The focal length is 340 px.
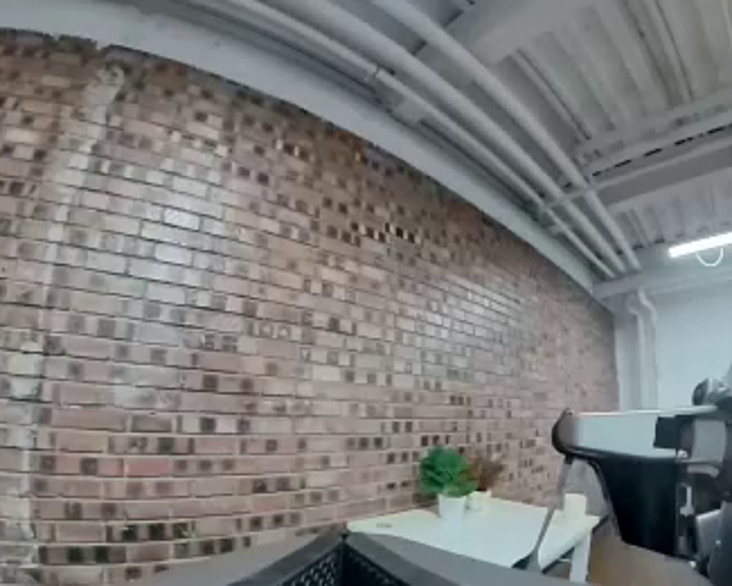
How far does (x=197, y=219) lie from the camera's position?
990 mm

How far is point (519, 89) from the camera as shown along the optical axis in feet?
5.977

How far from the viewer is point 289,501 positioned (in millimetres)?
901

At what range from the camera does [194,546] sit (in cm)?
69.1

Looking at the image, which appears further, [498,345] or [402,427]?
[498,345]

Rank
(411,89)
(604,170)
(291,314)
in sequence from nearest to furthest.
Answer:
1. (291,314)
2. (411,89)
3. (604,170)

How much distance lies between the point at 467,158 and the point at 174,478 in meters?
2.245

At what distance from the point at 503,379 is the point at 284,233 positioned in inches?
55.01

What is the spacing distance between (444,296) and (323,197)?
2.381ft

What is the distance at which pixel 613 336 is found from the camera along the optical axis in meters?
3.605

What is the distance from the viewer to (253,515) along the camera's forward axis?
0.821m

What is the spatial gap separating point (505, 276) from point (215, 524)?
1994 millimetres

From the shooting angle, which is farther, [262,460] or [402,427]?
[402,427]

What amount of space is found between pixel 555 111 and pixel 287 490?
2491 mm

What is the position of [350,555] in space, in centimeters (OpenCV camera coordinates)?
(-0.4, 7.8, 8.2)

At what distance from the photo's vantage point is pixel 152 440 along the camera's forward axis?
0.728 meters

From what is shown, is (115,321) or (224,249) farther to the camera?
(224,249)

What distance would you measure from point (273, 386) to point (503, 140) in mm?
1641

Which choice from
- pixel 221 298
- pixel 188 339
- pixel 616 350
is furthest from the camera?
pixel 616 350

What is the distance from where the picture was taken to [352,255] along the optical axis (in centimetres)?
133.5

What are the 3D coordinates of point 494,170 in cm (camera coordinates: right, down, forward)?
(93.3, -92.0, 247.3)

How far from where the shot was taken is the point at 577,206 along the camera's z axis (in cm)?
229.9

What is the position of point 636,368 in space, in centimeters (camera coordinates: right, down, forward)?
(312.9, 70.5, 333.5)
